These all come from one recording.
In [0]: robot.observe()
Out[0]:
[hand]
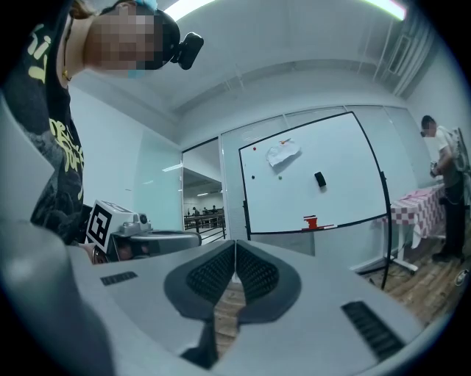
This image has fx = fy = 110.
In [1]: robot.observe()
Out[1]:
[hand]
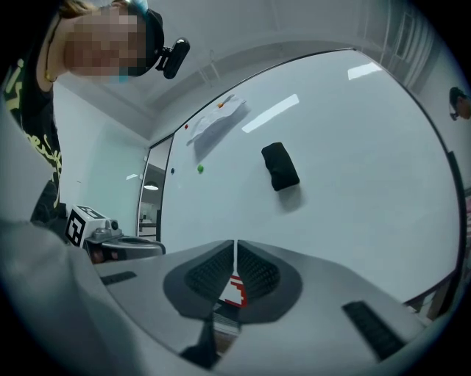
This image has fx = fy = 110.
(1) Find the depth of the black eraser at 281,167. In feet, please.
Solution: That's 0.7 ft.
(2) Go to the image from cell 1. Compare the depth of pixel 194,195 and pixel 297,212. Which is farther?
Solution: That would be pixel 194,195.
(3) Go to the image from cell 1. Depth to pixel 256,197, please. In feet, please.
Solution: Approximately 0.9 ft.
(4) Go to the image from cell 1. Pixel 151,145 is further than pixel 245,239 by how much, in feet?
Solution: Close to 4.4 ft.
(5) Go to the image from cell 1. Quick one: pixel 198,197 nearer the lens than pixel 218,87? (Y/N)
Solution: Y.
